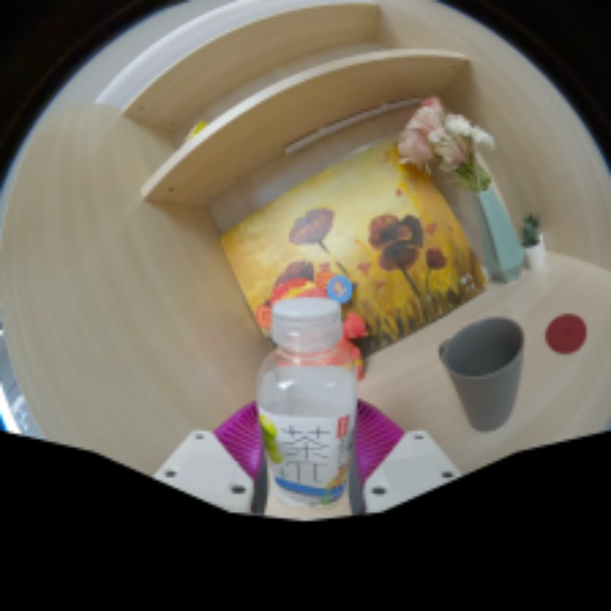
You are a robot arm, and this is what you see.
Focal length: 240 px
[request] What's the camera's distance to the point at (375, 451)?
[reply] 9.0 cm
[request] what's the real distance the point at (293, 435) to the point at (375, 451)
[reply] 4.0 cm
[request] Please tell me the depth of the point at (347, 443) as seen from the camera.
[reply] 11.0 cm
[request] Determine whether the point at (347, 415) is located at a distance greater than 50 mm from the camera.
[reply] yep
